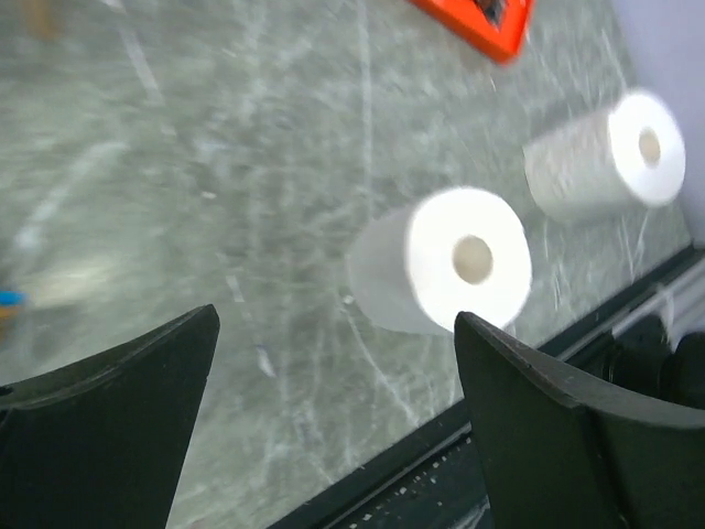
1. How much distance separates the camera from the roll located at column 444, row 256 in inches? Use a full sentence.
The roll located at column 444, row 256 lies at roughly 11.7 in from the camera.
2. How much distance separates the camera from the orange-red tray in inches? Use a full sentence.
The orange-red tray lies at roughly 17.7 in from the camera.
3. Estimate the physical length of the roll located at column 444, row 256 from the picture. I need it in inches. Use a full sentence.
A ruler laid along the roll located at column 444, row 256 would read about 5.8 in.
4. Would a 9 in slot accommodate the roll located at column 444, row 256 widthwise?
yep
